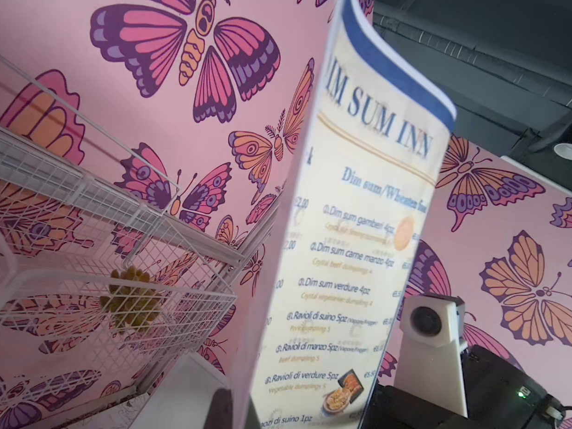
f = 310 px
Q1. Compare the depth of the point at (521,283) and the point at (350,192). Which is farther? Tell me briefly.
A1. The point at (521,283), I'd say.

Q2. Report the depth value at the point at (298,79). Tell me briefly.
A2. 584 mm or so.

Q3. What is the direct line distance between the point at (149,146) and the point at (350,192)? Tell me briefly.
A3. roughly 329 mm

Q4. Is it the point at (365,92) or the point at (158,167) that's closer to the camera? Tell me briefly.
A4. The point at (365,92), it seems.

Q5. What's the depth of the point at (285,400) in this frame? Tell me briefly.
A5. 128 mm from the camera.

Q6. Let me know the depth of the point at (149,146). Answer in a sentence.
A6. It's about 375 mm away.

